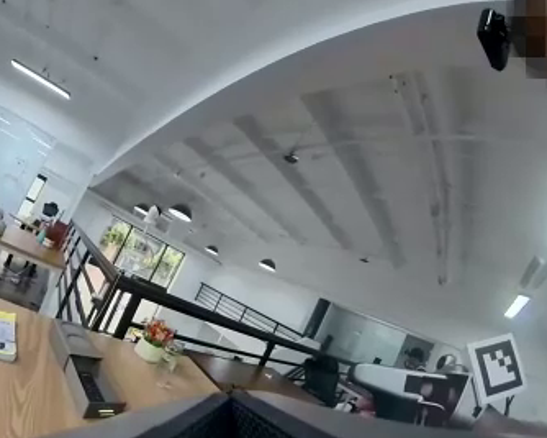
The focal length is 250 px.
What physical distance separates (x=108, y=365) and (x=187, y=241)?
6311 mm

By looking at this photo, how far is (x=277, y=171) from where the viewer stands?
15.114ft

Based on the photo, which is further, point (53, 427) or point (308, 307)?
point (308, 307)

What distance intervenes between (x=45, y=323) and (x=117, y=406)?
53.0 cm

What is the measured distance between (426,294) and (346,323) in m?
2.201

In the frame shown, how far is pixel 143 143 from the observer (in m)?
2.286

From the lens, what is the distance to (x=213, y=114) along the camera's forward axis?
151.4 cm

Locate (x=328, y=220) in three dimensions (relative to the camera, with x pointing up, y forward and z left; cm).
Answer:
(-2.3, 546.9, -119.1)

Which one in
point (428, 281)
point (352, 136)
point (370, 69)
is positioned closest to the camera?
point (370, 69)

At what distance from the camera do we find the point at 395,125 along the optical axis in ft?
9.138

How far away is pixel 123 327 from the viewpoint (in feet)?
3.598

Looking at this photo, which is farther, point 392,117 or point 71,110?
point 71,110

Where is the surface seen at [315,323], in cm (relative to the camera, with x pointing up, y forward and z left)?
(-269.9, 615.4, -116.4)

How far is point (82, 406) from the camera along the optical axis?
36.4cm

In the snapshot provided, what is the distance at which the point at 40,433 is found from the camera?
228 millimetres

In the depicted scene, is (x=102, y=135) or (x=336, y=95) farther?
(x=102, y=135)

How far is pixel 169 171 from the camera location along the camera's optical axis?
18.517ft

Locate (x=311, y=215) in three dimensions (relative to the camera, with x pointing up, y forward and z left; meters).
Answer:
(0.079, 5.565, -0.848)

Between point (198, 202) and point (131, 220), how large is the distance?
1963mm

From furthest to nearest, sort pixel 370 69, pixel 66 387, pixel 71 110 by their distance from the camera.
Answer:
pixel 71 110, pixel 370 69, pixel 66 387

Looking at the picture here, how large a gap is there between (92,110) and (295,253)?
6123 mm

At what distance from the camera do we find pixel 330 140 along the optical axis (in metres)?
3.342

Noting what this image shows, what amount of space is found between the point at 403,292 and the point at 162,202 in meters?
6.940
